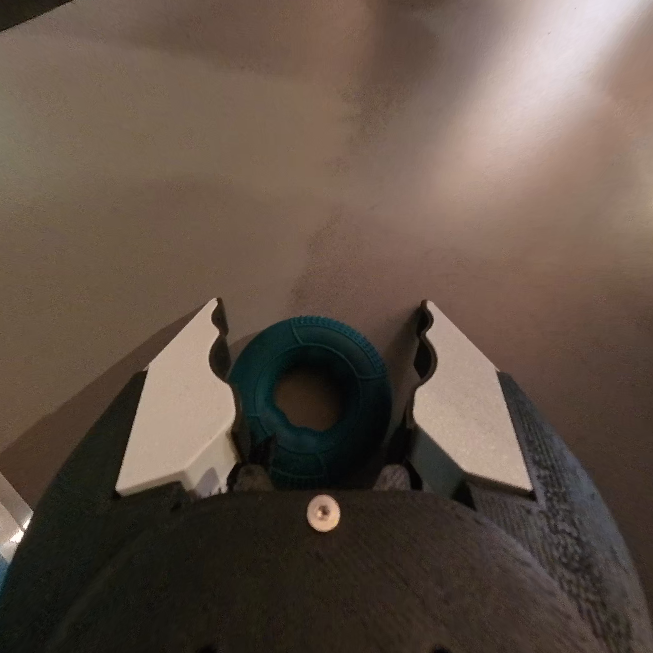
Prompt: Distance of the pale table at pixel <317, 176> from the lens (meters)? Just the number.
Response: 0.17

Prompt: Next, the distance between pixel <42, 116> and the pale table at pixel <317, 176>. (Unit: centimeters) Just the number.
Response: 18

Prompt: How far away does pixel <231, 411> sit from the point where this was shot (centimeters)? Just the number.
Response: 7

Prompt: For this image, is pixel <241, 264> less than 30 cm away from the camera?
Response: Yes.

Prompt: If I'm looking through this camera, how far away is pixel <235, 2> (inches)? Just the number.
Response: 8

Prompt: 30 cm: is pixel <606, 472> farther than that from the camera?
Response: No.

